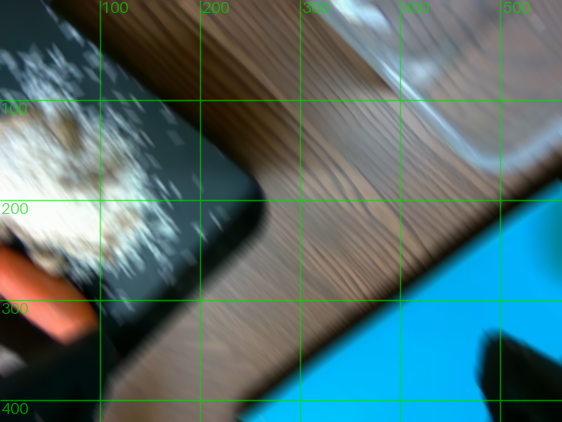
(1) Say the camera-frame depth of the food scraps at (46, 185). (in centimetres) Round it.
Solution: About 22 cm.
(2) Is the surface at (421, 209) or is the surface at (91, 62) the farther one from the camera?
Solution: The surface at (421, 209).
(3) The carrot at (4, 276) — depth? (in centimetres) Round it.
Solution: About 24 cm.
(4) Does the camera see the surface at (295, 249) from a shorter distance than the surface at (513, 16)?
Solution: No.
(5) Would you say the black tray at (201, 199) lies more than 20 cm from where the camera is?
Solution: Yes.
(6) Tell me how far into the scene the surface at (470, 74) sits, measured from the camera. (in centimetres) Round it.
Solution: About 22 cm.
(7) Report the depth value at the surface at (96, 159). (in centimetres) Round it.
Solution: About 23 cm.
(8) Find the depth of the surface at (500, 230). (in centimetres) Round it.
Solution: About 24 cm.
